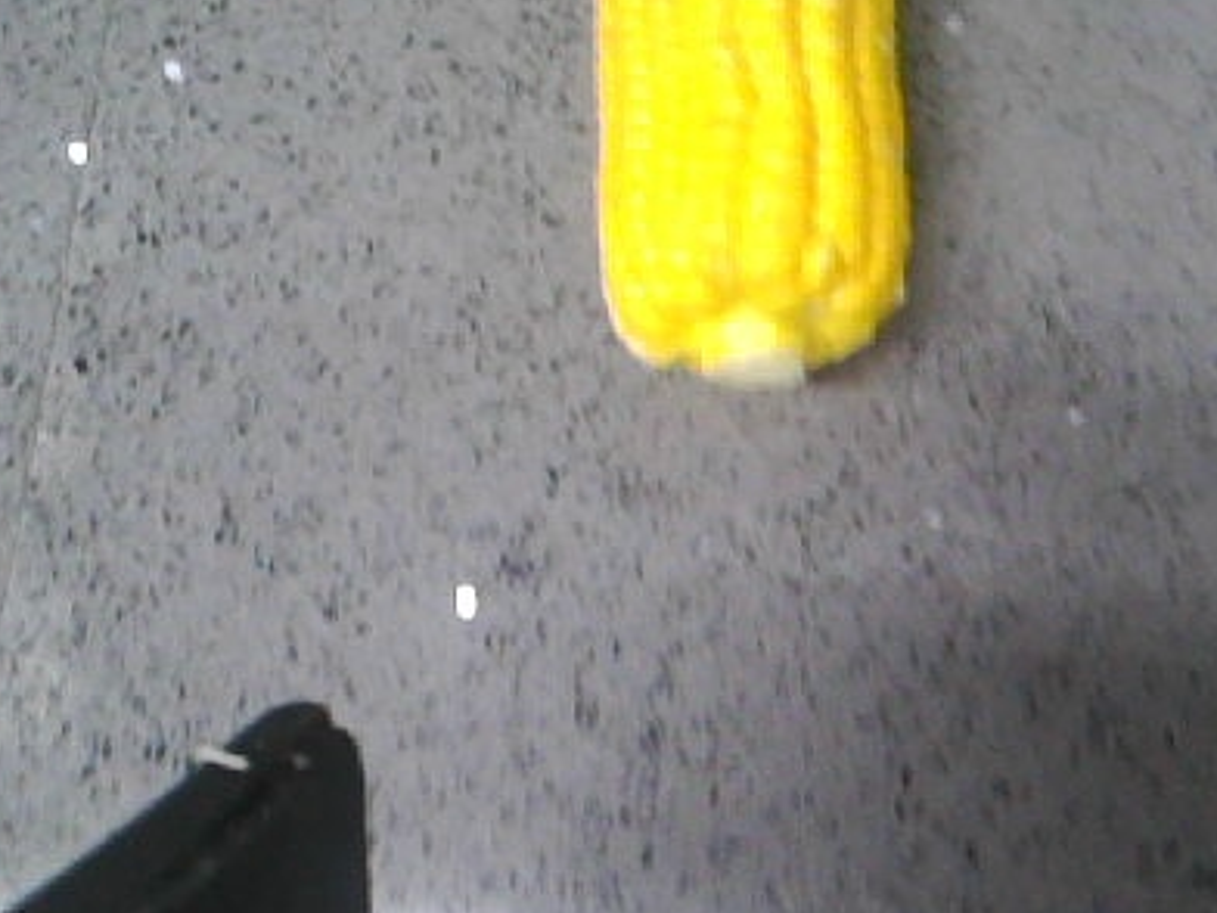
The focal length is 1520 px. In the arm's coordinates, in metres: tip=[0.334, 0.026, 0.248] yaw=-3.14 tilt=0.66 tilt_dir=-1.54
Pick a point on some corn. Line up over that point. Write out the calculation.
Corn: at (755, 206)
Going straight down, the gripper lands at: (842, 834)
Gap right in the image: about -0.010 m
Gap up in the image: about 0.087 m
Image right, in the arm's axes = (cos(yaw), sin(yaw)) = (cos(-3.14), sin(-3.14)) = (-1.000, -0.002)
Image up, in the arm's axes = (-sin(yaw), cos(yaw)) = (0.002, -1.000)
Move = gap right * image right + gap up * image up = -0.010 * (-1.000, -0.002) + 0.087 * (0.002, -1.000) = (0.010, -0.087) m
Goal = tip + move = (0.334, 0.026) + (0.010, -0.087) = (0.344, -0.061) m
Distance to move = sqrt(0.010^2 + (-0.087)^2) = 0.088 m
Lined up before the move (within 0.02 m)? 0.088 >= 0.02, so no
